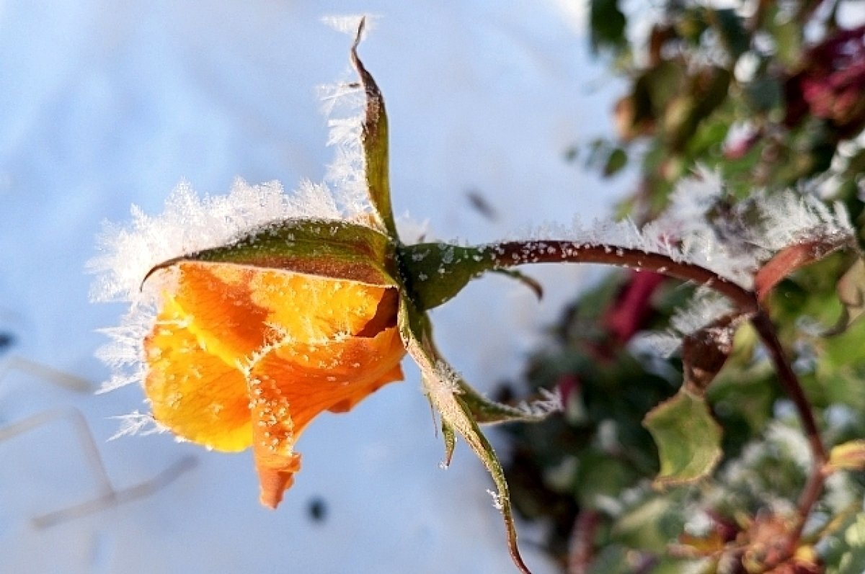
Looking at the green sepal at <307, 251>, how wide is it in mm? 6 millimeters or so.
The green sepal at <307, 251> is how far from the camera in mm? 128 millimeters from the camera.
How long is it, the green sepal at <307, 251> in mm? About 28 millimeters, I think.
